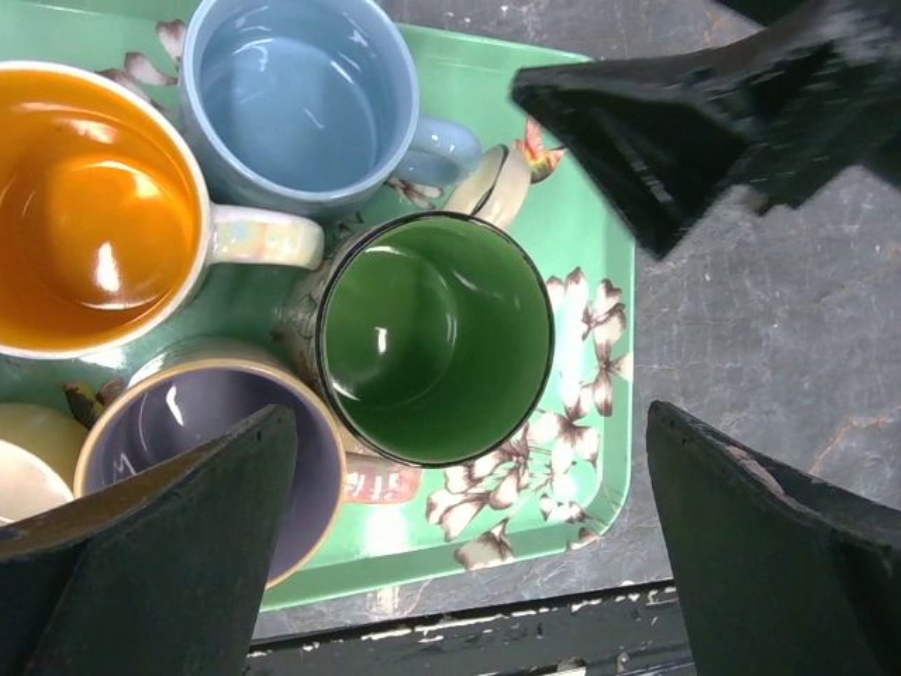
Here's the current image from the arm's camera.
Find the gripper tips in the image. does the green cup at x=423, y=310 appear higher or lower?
In the image, the green cup at x=423, y=310 appears higher than the gripper tips.
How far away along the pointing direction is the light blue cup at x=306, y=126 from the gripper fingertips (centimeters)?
Approx. 20.7 centimeters.
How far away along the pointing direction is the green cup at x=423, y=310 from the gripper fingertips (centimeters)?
Approx. 14.9 centimeters.
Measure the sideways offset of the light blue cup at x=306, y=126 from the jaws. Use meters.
Just about 0.085 meters to the left.
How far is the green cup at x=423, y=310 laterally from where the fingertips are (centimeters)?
Estimate: 2.7 centimeters to the left.
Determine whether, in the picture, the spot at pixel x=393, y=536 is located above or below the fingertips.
The spot at pixel x=393, y=536 appears below the fingertips in the picture.
